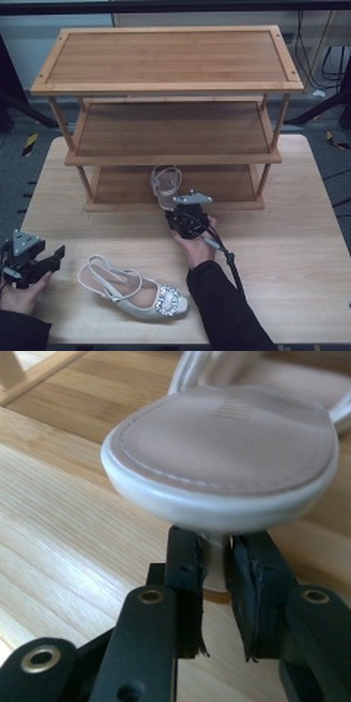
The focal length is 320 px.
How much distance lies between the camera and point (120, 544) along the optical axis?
14.7 centimetres

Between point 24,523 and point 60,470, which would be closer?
point 24,523

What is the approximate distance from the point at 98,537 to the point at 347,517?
11.2 centimetres

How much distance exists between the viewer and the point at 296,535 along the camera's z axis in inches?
4.81

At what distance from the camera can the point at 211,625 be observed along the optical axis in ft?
0.37

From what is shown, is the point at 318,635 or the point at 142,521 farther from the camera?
the point at 142,521

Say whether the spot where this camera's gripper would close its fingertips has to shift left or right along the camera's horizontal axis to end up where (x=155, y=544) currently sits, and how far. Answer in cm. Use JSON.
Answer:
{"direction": "left", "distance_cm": 2.2}

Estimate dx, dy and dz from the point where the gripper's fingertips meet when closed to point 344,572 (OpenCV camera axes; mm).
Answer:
(50, 11, 4)

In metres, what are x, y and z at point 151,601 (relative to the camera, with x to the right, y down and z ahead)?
(-0.005, 0.016, 0.068)

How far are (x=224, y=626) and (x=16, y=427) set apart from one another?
17.8 cm

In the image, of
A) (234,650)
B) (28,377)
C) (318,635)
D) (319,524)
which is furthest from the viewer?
(28,377)

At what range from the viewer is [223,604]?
0.10 meters

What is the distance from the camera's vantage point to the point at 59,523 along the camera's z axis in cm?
16.1

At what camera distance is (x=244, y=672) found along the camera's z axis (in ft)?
0.35

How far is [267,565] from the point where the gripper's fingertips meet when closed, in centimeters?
3.9

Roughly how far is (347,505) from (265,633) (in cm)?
9.1

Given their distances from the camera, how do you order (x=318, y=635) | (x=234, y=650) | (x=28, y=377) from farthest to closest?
(x=28, y=377), (x=234, y=650), (x=318, y=635)

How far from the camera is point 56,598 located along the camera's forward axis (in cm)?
13.5

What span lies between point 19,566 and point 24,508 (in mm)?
38

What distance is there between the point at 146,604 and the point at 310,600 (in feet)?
0.12

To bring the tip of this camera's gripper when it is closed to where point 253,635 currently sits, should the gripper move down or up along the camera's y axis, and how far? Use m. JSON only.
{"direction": "down", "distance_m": 0.019}

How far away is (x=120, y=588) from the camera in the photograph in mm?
133

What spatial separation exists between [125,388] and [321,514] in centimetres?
16.0

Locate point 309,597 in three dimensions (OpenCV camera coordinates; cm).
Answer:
(3.0, 1.6, 6.9)

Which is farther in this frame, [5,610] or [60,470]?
[60,470]

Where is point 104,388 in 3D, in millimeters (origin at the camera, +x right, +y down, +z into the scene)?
(-50, -98, 227)

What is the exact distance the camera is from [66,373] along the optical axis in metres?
0.25
